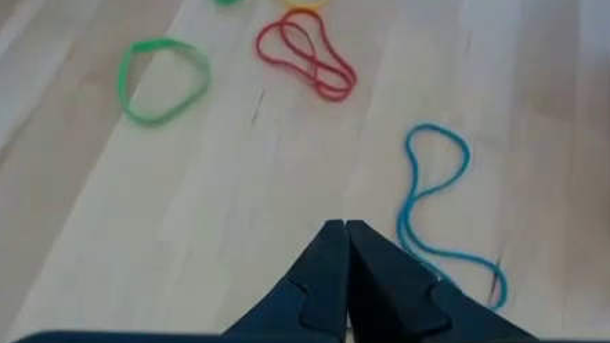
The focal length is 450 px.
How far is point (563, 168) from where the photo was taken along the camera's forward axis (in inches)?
11.76

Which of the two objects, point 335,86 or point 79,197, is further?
point 335,86

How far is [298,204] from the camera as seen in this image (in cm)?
25.9

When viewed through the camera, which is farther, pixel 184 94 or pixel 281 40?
pixel 281 40

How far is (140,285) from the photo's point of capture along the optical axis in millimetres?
229

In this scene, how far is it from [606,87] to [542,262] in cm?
15.1

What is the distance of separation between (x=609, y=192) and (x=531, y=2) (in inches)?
6.16

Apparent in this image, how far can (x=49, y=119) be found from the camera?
0.252 m

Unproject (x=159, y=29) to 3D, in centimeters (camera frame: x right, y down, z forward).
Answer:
(-9.5, -9.2, 28.6)

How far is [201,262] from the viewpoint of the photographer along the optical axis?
0.239 meters

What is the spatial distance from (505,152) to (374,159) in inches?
3.55

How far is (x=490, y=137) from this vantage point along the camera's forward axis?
298mm

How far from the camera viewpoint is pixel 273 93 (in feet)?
0.928

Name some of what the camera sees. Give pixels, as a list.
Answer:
- blue band [408, 213]

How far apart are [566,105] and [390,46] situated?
0.428ft

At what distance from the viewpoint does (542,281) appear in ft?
0.877

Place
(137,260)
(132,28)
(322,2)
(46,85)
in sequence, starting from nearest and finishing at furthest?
(137,260) < (46,85) < (132,28) < (322,2)

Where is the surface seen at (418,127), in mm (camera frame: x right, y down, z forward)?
(73, -28, 291)
